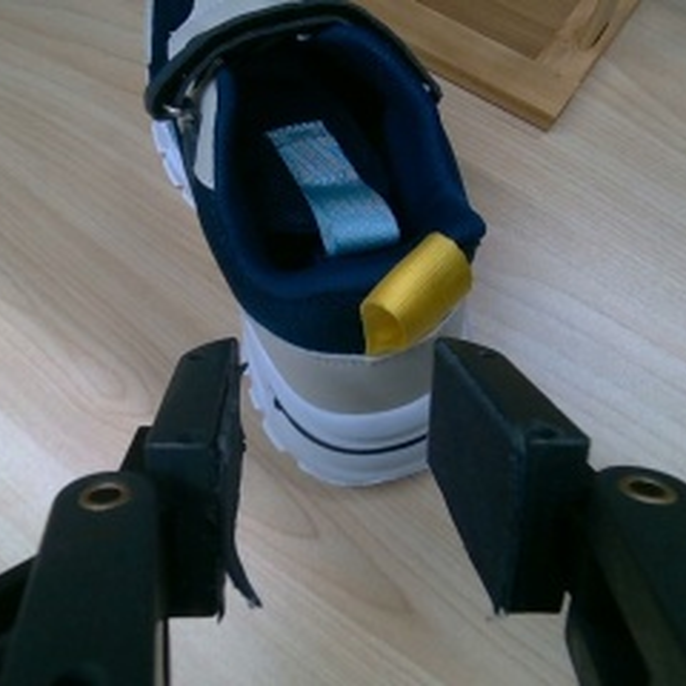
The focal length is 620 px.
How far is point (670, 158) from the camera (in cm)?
24.8
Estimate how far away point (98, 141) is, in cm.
27.5
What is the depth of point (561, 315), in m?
0.234
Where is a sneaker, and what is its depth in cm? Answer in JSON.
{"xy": [301, 135], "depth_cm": 20.3}
